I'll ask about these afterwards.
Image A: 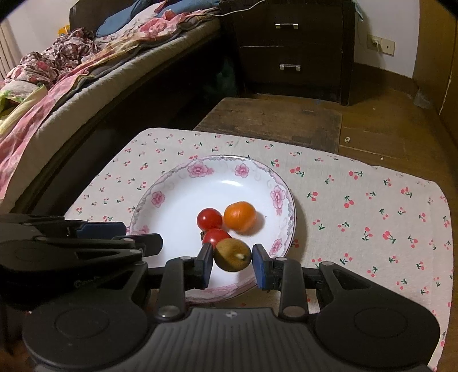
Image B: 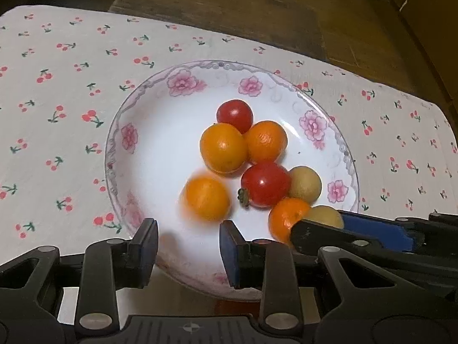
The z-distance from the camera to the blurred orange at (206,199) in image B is 19.3 centimetres.
